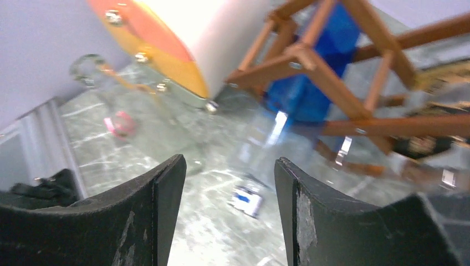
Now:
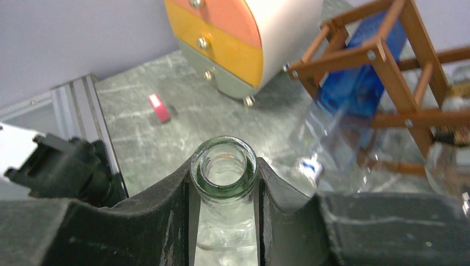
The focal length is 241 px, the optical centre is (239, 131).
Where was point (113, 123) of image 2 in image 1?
[79, 148]
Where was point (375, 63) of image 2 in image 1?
[305, 72]
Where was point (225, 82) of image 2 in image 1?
[180, 92]
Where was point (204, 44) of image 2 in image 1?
[144, 59]
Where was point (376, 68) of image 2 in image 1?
[309, 77]
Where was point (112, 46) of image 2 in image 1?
[67, 66]
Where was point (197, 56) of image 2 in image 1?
[146, 69]
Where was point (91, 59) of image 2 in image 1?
[50, 83]
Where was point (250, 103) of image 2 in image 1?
[212, 110]
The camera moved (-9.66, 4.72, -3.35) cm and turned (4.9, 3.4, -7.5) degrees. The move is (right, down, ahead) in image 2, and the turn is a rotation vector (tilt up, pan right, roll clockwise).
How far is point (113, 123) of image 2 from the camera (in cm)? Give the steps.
In image 1: (79, 148)
Lens distortion: small
Without the rotation = (79, 148) rotated by (-4.9, -3.4, 7.5) degrees = (54, 147)
Shift in x = 54 - 113 = -59 px
Pixels from centre = 54 - 239 = -185 px
Depth = (focal length * move right - pixels from centre * move ahead) / shift = (241 * (-9.66) - (-185) * (-3.35)) / (-59) = (-2328.06 - 619.75) / (-59) = -2947.81 / (-59) = 50.0 cm
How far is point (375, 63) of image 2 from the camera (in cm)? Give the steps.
In image 1: (305, 72)
Lens distortion: small
Without the rotation = (305, 72) rotated by (-4.9, -3.4, 7.5) degrees = (295, 102)
Shift in x = 295 - 375 = -80 px
Pixels from centre = 295 - 239 = 56 px
Depth = (focal length * move right - pixels from centre * move ahead) / shift = (241 * (-9.66) - 56 * (-3.35)) / (-80) = (-2328.06 - (-187.6)) / (-80) = -2140.46 / (-80) = 26.8 cm
